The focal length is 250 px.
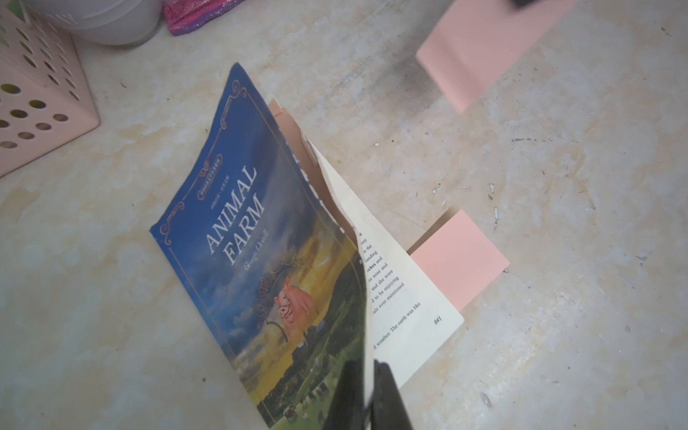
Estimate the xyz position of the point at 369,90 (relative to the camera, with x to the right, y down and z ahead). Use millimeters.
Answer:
(24, -104, 226)

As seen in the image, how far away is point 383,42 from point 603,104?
19.8cm

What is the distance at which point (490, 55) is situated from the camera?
138 millimetres

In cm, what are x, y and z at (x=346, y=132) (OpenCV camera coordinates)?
(0.3, -6.6, 21.6)

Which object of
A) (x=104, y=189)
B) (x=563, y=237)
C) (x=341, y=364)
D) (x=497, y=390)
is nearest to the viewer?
(x=341, y=364)

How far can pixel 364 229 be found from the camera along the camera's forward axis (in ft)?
0.630

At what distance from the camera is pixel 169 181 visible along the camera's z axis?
220 millimetres

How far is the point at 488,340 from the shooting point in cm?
16.6

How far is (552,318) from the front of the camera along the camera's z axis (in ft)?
0.547

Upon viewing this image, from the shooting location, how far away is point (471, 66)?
147mm

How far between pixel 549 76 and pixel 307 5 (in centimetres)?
23.8

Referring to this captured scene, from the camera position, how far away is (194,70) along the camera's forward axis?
25.0 centimetres

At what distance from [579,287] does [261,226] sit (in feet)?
0.726

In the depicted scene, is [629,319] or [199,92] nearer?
[629,319]

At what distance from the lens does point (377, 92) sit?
0.737 feet

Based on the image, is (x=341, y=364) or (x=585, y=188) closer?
(x=341, y=364)

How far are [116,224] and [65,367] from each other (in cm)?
9.9
